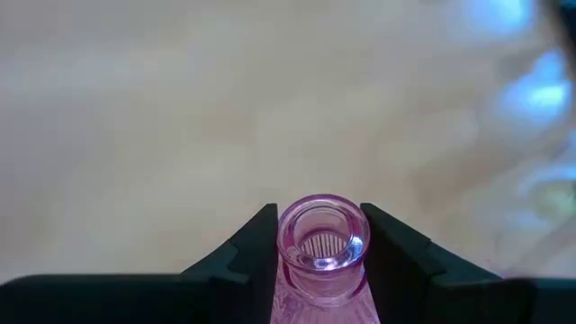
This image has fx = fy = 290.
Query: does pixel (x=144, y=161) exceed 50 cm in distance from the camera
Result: No.
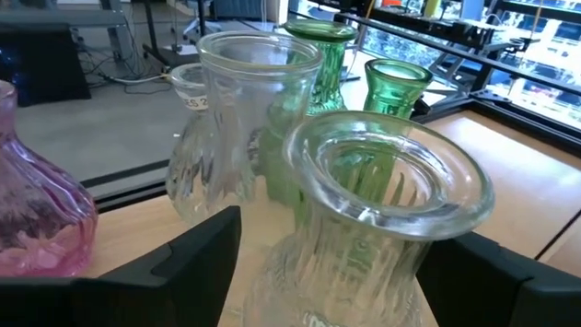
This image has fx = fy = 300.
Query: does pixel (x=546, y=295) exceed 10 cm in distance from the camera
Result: No.
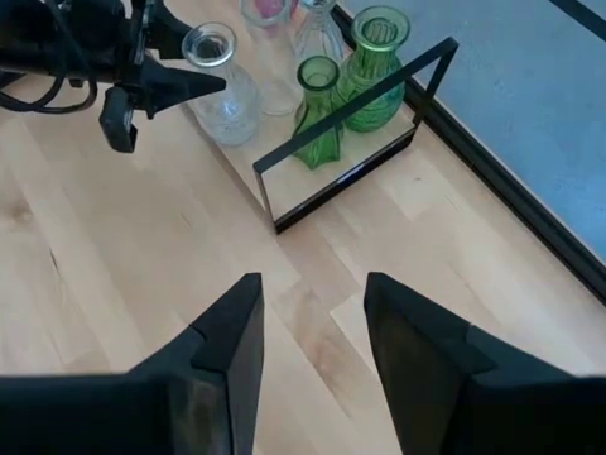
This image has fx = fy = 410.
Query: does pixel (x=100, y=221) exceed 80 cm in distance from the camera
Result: No.
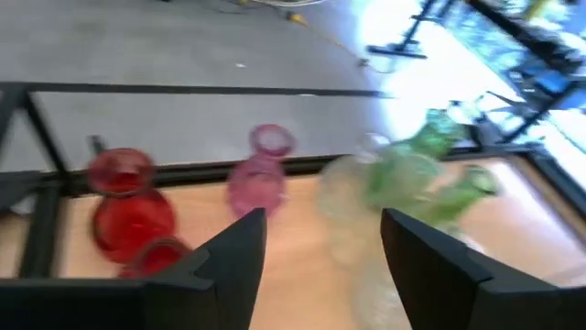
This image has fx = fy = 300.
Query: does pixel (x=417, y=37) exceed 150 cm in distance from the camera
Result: Yes.
